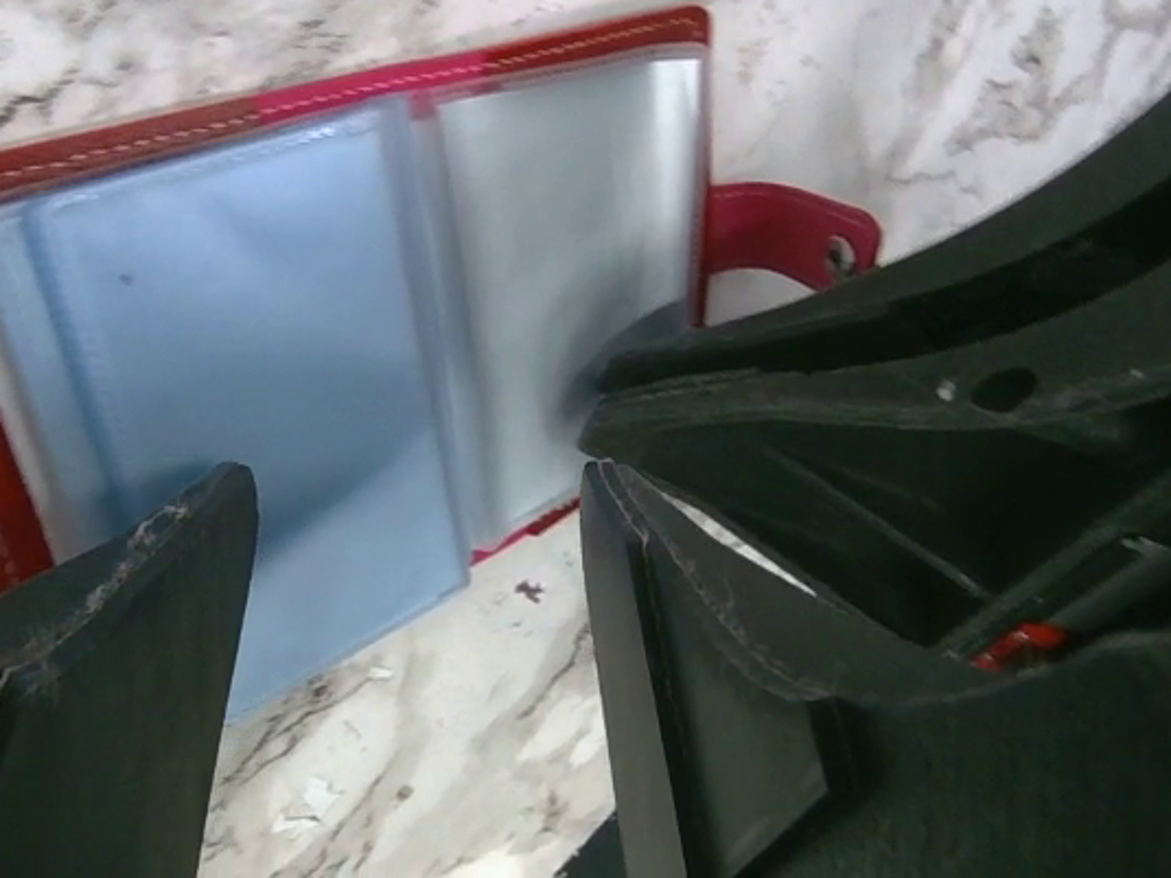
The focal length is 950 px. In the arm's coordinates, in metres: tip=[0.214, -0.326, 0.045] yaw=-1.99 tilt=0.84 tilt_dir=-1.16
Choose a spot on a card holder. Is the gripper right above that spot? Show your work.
Card holder: pixel (296, 333)
Where the gripper would land: (356, 446)
Offset right in the picture ≈ -0.011 m
Offset up in the picture ≈ 0.022 m
Picture right, in the arm's axes = (cos(yaw), sin(yaw)) = (cos(-1.99), sin(-1.99)) = (-0.407, -0.913)
Picture up, in the arm's axes = (-sin(yaw), cos(yaw)) = (0.913, -0.407)
Move = offset right × picture right + offset up × picture up = -0.011 × (-0.407, -0.913) + 0.022 × (0.913, -0.407) = (0.025, 0.001) m
New position = tip + move = (0.214, -0.326) + (0.025, 0.001) = (0.239, -0.325) m
Length of the move = √(0.025² + 0.001²) = 0.025 m
Lined up (within 0.02 m)? 0.025 ≥ 0.02, so no
